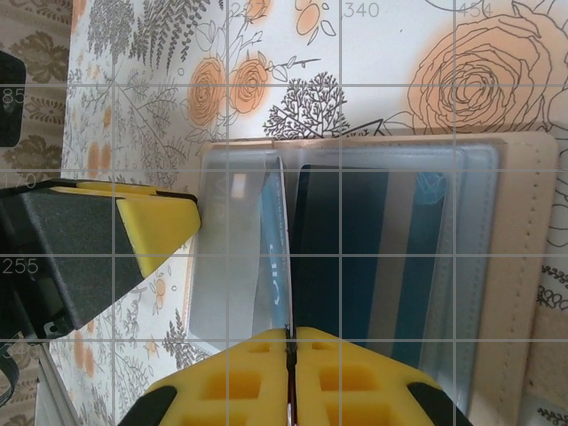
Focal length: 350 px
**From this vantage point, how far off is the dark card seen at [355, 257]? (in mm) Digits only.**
112

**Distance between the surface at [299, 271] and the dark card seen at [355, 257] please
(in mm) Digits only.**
25

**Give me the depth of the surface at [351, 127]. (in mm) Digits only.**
125

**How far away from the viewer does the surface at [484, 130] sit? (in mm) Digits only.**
94

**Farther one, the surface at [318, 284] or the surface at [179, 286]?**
surface at [179, 286]

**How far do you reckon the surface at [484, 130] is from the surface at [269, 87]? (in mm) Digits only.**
96

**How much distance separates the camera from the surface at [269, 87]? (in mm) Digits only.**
158

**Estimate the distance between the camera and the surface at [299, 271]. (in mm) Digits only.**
128

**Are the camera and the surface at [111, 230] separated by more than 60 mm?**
yes

